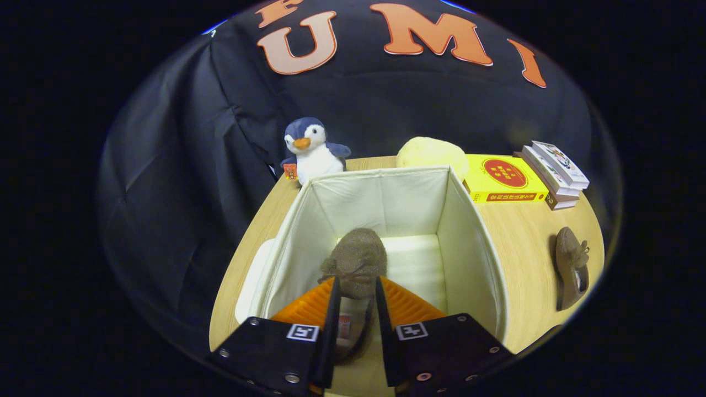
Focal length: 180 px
(1) Give the pixel coordinates of a penguin plush.
Solution: (313, 150)
(2) Judging from the image, how far is point (225, 231) from the yellow book located at (505, 177)? No need to be exact. Don't use digits.
Solution: one hundred six centimetres
(3) Can you tell how far point (455, 130) is from the camera? No need to be exact. Don't use digits.
Solution: forty-nine centimetres
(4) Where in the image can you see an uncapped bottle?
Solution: uncapped bottle not visible
(5) From where this photo was taken, how far away is point (224, 213)? No need to be exact. Don't use digits.
Solution: sixty-five centimetres
